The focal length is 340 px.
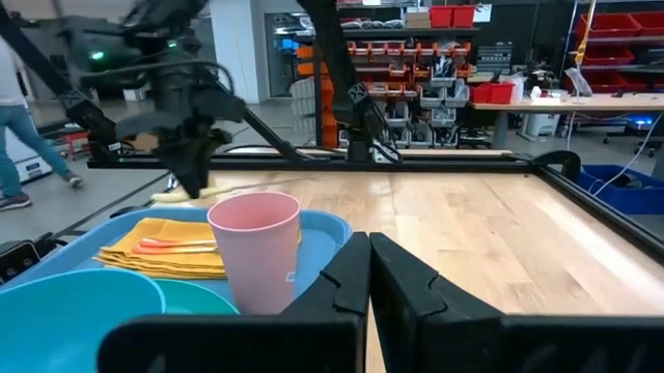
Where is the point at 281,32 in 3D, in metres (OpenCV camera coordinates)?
(-0.714, -2.162, 4.663)

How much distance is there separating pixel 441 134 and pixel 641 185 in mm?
1486

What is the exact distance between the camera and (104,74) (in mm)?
371

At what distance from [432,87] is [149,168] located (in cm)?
181.1

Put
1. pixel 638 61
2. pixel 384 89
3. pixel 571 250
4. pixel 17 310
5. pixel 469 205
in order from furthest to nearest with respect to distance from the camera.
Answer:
pixel 638 61 → pixel 384 89 → pixel 469 205 → pixel 571 250 → pixel 17 310

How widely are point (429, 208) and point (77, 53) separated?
508mm

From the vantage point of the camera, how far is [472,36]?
2.021 m

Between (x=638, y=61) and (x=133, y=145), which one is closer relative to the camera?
(x=133, y=145)

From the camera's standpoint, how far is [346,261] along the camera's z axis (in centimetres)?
8.1

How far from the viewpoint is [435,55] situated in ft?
6.745

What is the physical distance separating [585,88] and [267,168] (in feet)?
8.599

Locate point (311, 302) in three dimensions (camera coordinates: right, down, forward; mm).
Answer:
(-4, 21, 63)

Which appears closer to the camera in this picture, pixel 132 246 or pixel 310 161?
pixel 132 246

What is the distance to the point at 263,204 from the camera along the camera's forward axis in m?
0.346

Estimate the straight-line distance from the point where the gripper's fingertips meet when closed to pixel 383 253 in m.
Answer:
0.024

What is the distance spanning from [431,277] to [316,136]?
255.7cm

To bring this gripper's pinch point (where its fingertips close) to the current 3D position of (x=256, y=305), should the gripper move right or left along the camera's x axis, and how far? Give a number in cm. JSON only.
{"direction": "left", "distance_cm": 8.1}

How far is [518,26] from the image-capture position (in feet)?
11.348

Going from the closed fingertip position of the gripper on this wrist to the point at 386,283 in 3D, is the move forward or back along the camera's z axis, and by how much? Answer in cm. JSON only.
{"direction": "back", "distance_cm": 3.2}

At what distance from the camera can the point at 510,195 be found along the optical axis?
0.598 m

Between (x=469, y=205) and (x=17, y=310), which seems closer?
(x=17, y=310)

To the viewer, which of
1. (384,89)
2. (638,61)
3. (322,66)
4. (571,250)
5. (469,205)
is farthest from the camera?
(638,61)

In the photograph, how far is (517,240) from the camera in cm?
45.2

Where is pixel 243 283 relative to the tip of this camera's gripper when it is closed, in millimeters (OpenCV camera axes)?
(-91, 67, 194)

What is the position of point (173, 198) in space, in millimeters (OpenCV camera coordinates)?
(-288, 18, 607)

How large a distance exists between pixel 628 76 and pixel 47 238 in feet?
15.418

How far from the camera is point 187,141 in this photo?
401 mm
